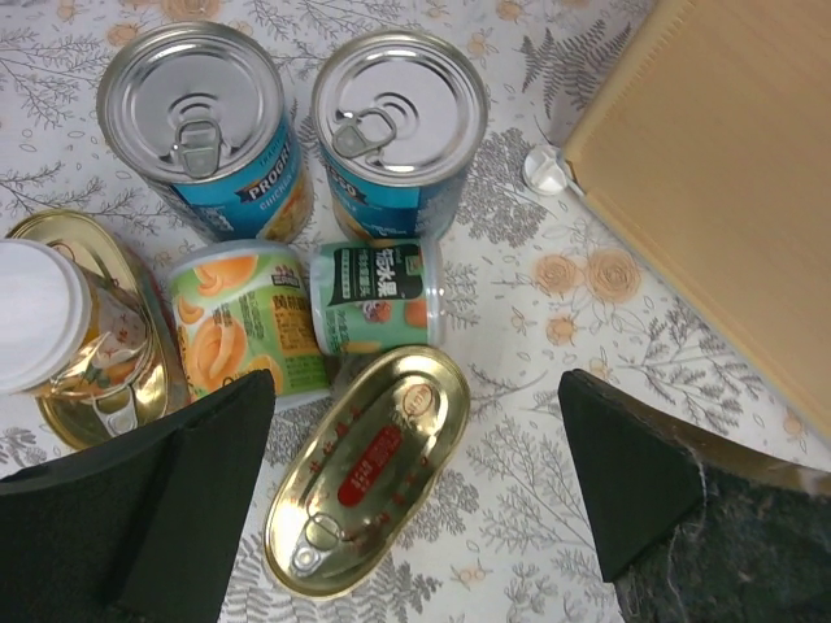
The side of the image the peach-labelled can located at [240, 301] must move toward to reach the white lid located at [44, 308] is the left.
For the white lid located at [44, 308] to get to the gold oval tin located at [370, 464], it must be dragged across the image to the right.
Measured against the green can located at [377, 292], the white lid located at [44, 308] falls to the left in the image.
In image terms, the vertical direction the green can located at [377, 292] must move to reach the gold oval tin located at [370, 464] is down.
